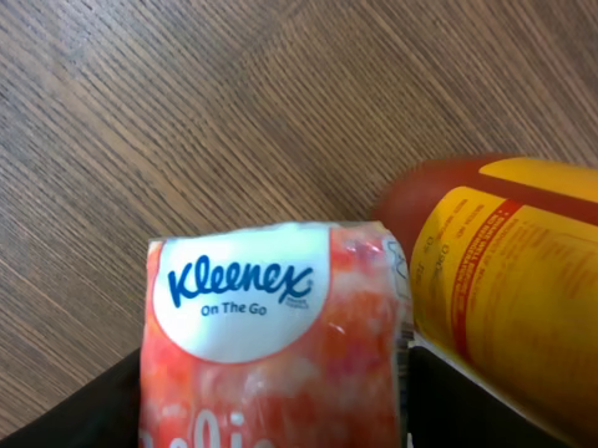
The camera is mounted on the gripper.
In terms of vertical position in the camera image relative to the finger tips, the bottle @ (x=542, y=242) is further up.
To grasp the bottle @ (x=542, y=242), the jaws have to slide right.
